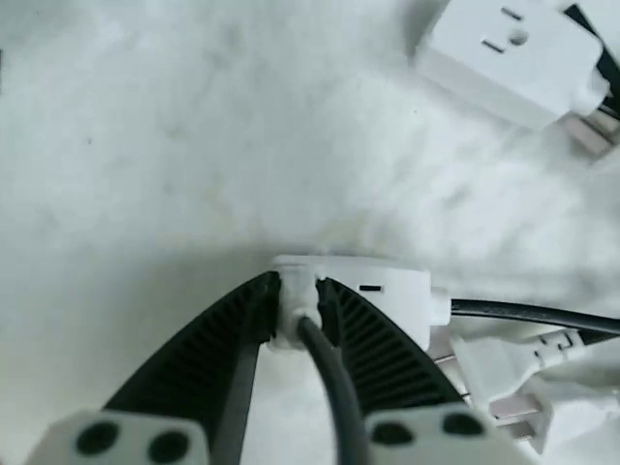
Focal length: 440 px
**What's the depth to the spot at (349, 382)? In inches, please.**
3.4 inches

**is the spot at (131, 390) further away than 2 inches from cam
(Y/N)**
Y

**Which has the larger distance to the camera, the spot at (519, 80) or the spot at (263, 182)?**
The spot at (263, 182)

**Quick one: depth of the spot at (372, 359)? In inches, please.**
3.8 inches

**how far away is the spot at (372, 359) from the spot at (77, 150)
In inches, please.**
5.0 inches

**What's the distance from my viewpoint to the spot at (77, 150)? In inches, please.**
6.3 inches

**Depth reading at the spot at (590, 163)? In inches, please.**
5.9 inches

